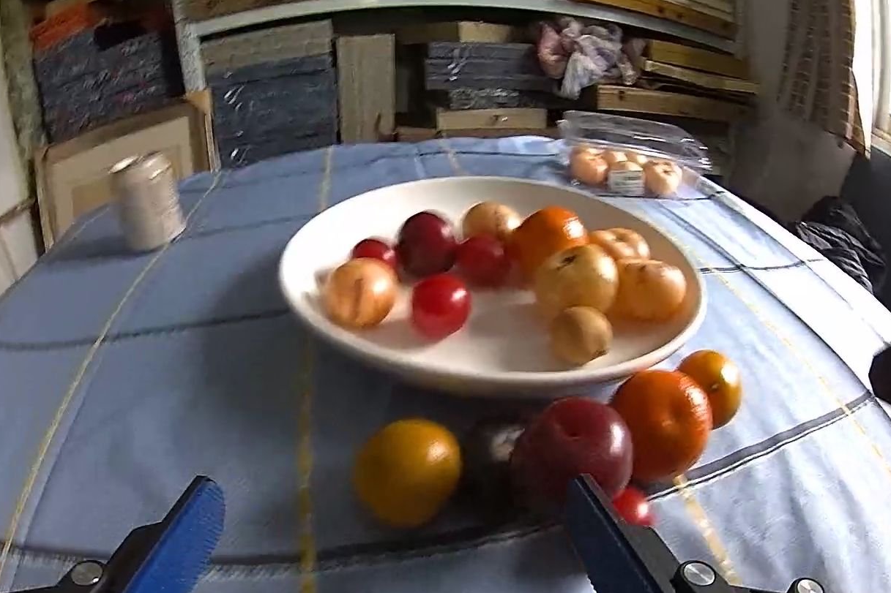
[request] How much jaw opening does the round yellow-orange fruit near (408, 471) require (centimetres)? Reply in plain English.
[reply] The estimated width of the round yellow-orange fruit near (408, 471) is 3.4 centimetres.
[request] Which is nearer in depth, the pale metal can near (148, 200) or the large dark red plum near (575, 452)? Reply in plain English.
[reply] Measured from the camera, the closer of the pale metal can near (148, 200) and the large dark red plum near (575, 452) is the large dark red plum.
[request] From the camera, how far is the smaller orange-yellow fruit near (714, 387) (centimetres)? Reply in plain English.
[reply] The camera is separated from the smaller orange-yellow fruit near (714, 387) by 16.0 centimetres.
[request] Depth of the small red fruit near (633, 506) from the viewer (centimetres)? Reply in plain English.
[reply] The camera sees the small red fruit near (633, 506) at a depth of 13.3 centimetres.
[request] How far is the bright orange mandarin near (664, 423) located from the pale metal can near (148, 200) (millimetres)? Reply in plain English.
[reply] The distance separating the bright orange mandarin near (664, 423) and the pale metal can near (148, 200) is roughly 421 millimetres.
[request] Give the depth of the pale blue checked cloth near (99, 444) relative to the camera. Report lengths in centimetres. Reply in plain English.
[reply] In this image, the depth of the pale blue checked cloth near (99, 444) is roughly 19.6 centimetres.
